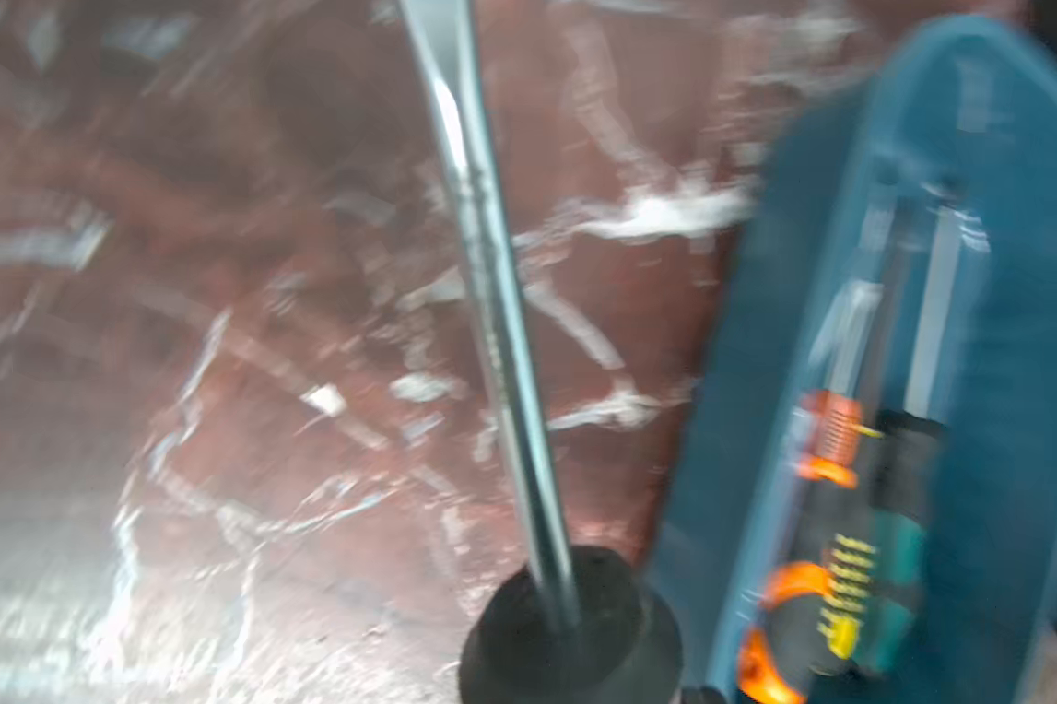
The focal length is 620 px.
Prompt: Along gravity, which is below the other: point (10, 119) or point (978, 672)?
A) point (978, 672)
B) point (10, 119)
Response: B

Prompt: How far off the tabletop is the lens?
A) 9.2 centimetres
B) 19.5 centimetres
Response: B

